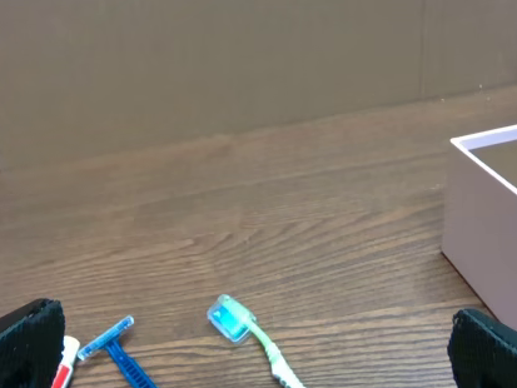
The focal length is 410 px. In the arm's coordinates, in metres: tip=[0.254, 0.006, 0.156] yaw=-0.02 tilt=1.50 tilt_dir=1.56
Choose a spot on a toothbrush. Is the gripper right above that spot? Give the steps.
Toothbrush: pixel (233, 318)
Spot straight below the gripper: below the picture
Error right in the picture ~ -0.041 m
Error up in the picture ~ 0.139 m
Picture right, in the arm's axes = (cos(yaw), sin(yaw)) = (cos(-0.02), sin(-0.02)) = (1.000, -0.020)
Picture up, in the arm's axes = (-sin(yaw), cos(yaw)) = (0.020, 1.000)
Move = error right * picture right + error up * picture up = -0.041 * (1.000, -0.020) + 0.139 * (0.020, 1.000) = (-0.038, 0.140) m
Target = tip + move = (0.254, 0.006) + (-0.038, 0.140) = (0.216, 0.146) m
Distance to move = sqrt((-0.038)**2 + 0.140**2) = 0.145 m
Lined up (within 0.02 m)? 0.145 >= 0.02, so no
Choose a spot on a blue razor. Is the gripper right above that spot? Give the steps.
Blue razor: pixel (108, 341)
Spot straight below the gripper: below the picture
Error right in the picture ~ -0.133 m
Error up in the picture ~ 0.131 m
Picture right, in the arm's axes = (cos(yaw), sin(yaw)) = (cos(-0.02), sin(-0.02)) = (1.000, -0.020)
Picture up, in the arm's axes = (-sin(yaw), cos(yaw)) = (0.020, 1.000)
Move = error right * picture right + error up * picture up = -0.133 * (1.000, -0.020) + 0.131 * (0.020, 1.000) = (-0.130, 0.134) m
Target = tip + move = (0.254, 0.006) + (-0.130, 0.134) = (0.124, 0.140) m
Distance to move = sqrt((-0.130)**2 + 0.134**2) = 0.187 m
Lined up (within 0.02 m)? 0.187 >= 0.02, so no
